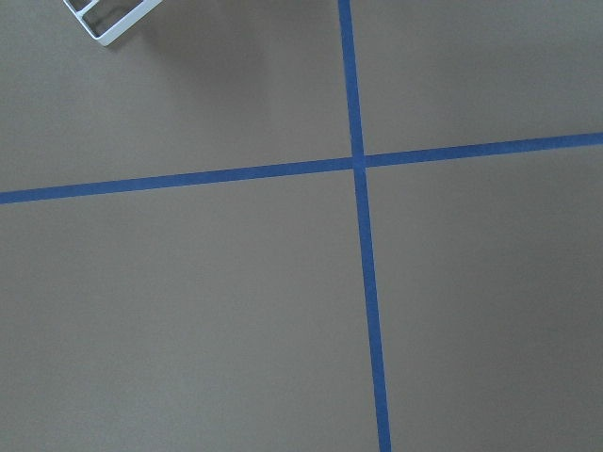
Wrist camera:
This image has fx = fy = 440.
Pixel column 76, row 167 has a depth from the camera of 37.3 centimeters.
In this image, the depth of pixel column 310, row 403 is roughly 36.9 centimeters.
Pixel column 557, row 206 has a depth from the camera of 35.5 centimeters.
